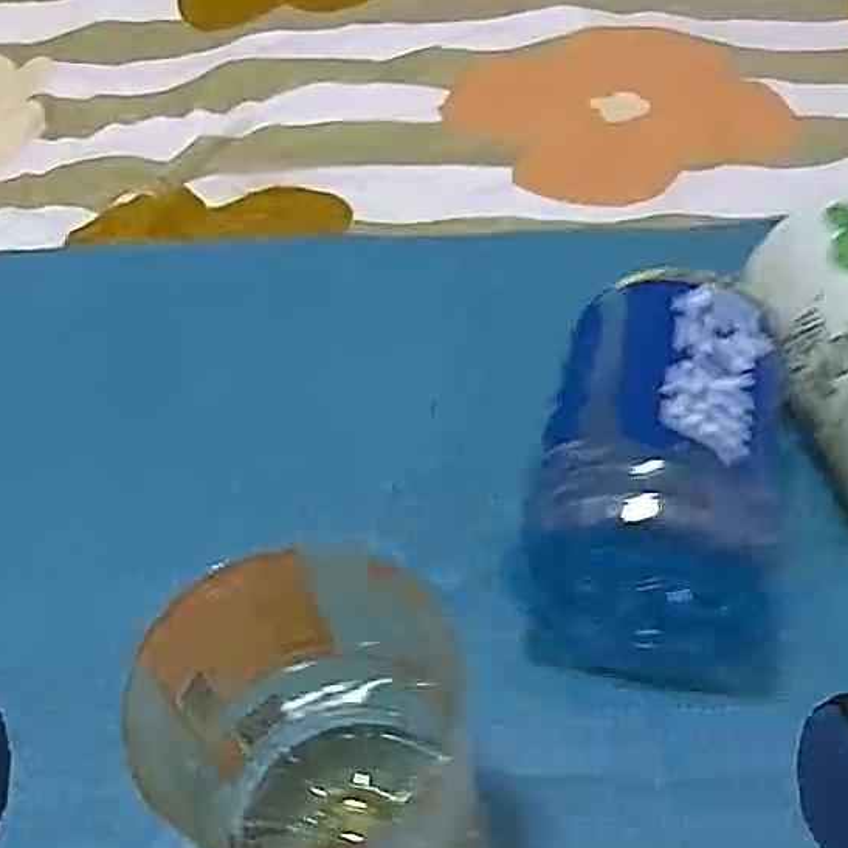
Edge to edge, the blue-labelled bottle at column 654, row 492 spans 2 inches.
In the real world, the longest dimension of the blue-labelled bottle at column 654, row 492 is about 4 inches.
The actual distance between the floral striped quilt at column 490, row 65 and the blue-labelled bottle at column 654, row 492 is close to 27 inches.
